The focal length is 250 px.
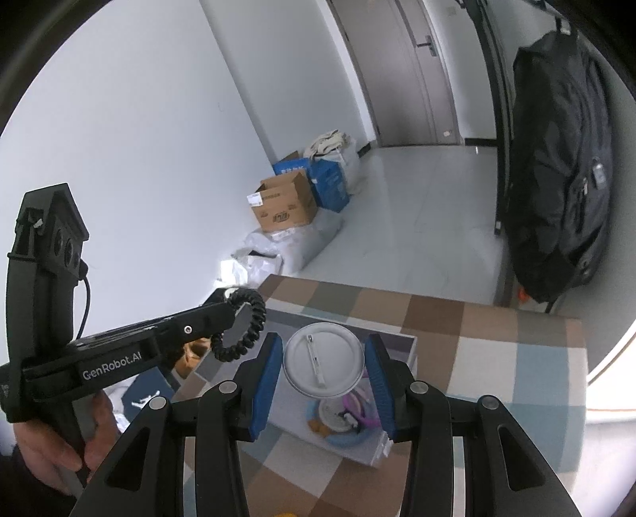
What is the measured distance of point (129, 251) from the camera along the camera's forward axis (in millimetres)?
713

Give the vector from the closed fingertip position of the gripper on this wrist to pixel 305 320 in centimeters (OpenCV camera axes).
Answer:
(-1.9, 0.3, 8.7)

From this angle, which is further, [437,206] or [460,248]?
[437,206]

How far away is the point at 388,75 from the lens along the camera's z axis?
159.0 centimetres

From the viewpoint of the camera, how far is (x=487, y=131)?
4.935 ft

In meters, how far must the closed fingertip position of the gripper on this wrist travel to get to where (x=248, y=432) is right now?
0.074

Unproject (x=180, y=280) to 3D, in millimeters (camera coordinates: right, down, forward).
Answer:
(-616, 19, 922)

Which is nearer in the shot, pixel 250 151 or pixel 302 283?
pixel 302 283

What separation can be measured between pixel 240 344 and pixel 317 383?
52 millimetres

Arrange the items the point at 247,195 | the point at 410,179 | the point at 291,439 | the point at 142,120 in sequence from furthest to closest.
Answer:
the point at 410,179 → the point at 247,195 → the point at 142,120 → the point at 291,439

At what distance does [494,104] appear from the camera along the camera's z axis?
1.608 ft

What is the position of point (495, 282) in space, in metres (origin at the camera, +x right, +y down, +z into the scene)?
(0.581, 0.021, 0.689)

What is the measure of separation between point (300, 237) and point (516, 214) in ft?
2.824

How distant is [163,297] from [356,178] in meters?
1.268

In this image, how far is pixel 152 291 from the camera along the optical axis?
0.818 metres

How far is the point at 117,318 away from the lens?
69.0cm

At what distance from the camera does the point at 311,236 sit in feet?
3.532

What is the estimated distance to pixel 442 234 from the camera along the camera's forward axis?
96.4 cm

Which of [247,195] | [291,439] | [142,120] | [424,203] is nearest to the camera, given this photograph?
[291,439]

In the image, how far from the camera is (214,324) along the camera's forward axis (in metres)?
0.143

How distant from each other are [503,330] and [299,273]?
917 millimetres

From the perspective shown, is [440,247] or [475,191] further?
[475,191]

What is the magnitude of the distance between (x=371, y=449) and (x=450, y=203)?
124.6cm

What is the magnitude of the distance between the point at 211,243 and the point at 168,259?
21.8 centimetres

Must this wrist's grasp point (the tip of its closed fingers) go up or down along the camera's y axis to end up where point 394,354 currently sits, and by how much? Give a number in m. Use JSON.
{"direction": "down", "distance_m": 0.026}

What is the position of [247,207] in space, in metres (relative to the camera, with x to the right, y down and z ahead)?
(-0.382, -0.341, 1.147)

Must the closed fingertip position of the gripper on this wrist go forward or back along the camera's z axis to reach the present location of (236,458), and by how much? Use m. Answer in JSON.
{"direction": "back", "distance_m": 0.078}
